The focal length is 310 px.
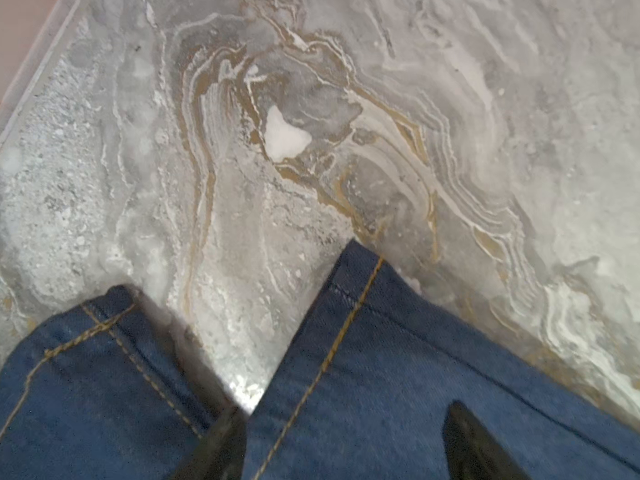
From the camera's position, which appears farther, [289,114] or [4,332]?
[4,332]

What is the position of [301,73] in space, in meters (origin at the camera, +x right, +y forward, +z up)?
(-0.007, 0.127, 0.064)

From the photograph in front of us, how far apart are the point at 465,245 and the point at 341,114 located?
0.072 metres

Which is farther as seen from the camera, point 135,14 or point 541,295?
point 135,14

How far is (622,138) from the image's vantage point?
4.30 inches

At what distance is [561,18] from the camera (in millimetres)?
111

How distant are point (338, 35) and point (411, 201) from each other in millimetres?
70

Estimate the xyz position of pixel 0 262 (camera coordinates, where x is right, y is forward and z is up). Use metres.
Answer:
(-0.146, 0.153, -0.009)

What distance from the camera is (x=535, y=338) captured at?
11.8 centimetres

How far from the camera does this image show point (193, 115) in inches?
5.32

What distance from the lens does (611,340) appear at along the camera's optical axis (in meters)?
0.113

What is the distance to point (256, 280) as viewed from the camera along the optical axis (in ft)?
0.441

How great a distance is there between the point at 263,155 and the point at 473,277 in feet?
0.325

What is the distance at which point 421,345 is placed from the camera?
11.9 cm

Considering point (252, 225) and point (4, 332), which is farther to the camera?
point (4, 332)

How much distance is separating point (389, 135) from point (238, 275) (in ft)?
0.276

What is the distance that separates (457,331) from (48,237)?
0.183 metres

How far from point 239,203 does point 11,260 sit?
0.362 feet

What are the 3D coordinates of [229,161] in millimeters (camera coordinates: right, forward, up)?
(-38, 134, 31)

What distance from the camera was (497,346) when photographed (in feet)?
0.382

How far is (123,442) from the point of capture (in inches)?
4.98
